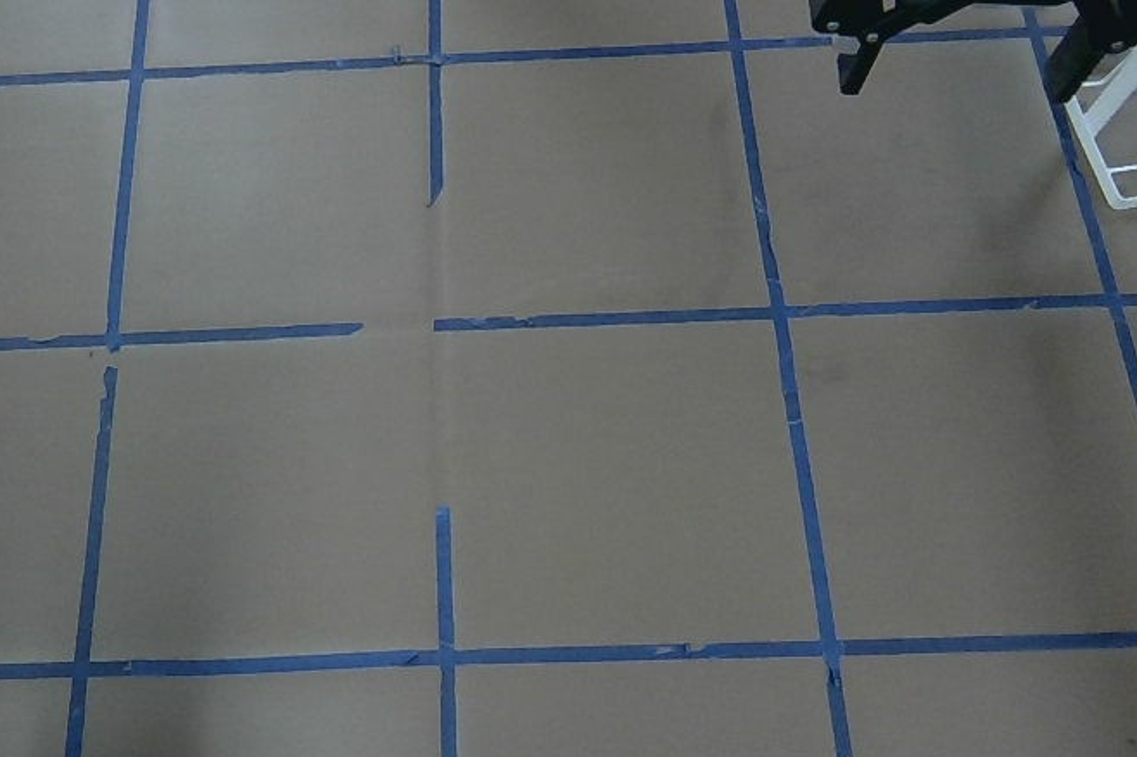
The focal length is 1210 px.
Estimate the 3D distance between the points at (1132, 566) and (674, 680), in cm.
31.2
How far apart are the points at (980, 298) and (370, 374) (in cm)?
44.2
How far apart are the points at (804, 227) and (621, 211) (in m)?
0.136
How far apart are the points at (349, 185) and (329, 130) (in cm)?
5.2
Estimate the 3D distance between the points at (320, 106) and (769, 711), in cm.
55.7
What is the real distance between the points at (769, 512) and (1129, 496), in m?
0.237
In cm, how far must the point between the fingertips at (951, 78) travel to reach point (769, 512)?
35.7
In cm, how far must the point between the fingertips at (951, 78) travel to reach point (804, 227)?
36.3
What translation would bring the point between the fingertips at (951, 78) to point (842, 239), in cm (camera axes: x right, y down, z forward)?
7.6, 4.2, 35.2
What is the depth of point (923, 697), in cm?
75.9
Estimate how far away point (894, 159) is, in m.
0.916
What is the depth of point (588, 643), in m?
0.782
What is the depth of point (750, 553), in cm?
80.2
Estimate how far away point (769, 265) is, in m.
0.887
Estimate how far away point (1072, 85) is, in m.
0.523
